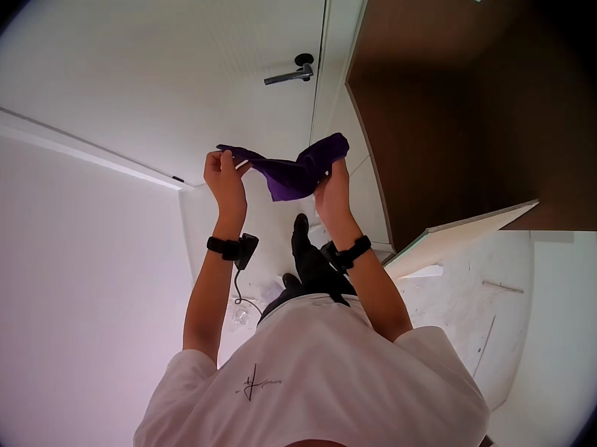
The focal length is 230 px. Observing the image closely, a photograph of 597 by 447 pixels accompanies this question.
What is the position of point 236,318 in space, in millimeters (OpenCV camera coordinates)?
(-424, 655, 1453)

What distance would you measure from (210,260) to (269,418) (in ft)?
0.941

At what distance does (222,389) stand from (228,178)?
32.9 centimetres

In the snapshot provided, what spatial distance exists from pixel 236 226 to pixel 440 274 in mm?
1668

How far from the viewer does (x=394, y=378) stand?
206 millimetres

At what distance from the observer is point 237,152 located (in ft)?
1.373

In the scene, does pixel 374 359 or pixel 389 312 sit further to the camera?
pixel 389 312

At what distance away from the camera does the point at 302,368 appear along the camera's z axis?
0.257 m

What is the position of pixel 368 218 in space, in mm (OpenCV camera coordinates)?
(211, -16, 671)

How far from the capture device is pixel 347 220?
39.7 centimetres

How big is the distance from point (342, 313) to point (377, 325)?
0.076 m

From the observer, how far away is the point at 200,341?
14.29 inches

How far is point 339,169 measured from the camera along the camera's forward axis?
0.411 meters

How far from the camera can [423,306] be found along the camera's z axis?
1.459 m

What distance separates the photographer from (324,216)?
0.416 metres

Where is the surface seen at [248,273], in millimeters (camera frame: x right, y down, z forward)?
(-329, 335, 1482)

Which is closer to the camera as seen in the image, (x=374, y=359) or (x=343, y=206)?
(x=374, y=359)

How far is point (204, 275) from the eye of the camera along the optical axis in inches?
15.10

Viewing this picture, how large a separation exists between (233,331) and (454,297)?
174.5 centimetres

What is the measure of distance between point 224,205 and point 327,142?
0.784ft
